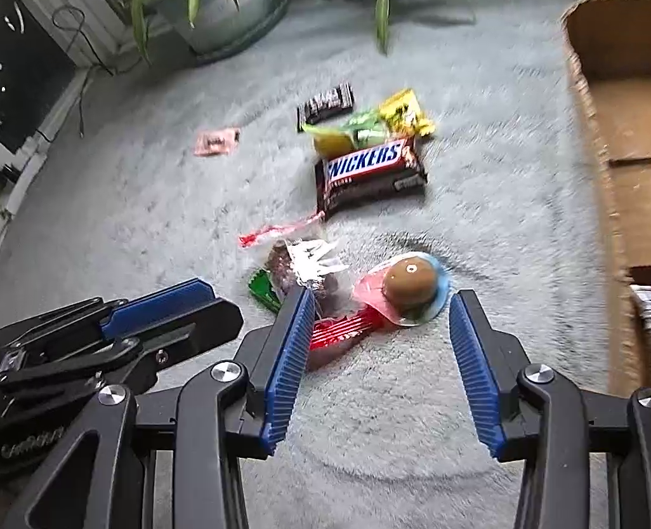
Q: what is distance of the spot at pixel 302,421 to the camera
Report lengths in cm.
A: roughly 20.5 centimeters
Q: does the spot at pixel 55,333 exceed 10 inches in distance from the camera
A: no
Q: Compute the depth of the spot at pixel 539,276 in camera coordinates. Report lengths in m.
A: roughly 0.178 meters
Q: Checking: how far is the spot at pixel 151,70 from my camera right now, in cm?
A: roughly 51.4 centimeters
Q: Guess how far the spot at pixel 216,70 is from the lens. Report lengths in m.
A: roughly 0.409 meters
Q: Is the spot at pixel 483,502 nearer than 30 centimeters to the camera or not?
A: yes
